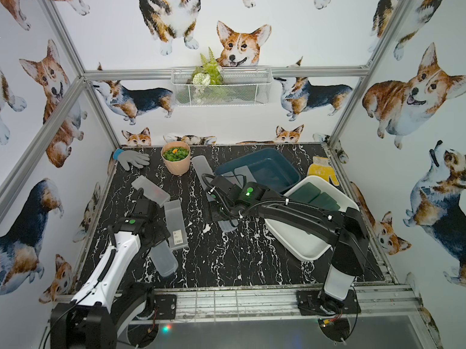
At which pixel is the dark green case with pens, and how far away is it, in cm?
(307, 191), 99.4 cm
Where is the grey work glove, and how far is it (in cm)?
(126, 157), 118.9 cm
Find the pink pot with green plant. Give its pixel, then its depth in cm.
(175, 155), 103.2 cm
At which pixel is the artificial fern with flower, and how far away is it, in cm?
(208, 73), 83.6 cm
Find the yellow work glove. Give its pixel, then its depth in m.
(320, 167), 1.127 m
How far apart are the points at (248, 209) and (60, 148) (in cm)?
70.5
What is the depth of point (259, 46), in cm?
89.7
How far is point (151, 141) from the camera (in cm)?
126.9
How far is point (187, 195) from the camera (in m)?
1.035
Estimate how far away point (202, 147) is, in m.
1.240
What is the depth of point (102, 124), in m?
1.107
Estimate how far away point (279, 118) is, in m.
1.156
